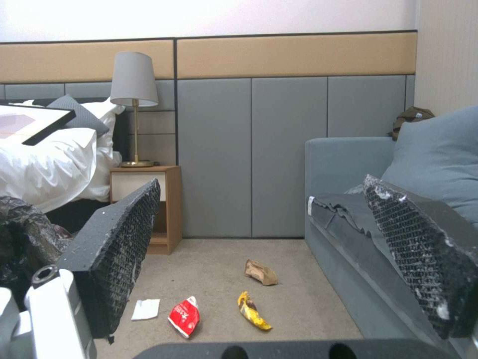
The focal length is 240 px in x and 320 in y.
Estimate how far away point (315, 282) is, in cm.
111.3
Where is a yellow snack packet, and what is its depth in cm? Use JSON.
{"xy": [248, 309], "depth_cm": 88.5}
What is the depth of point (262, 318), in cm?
88.6
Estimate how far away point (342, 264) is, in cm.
93.0
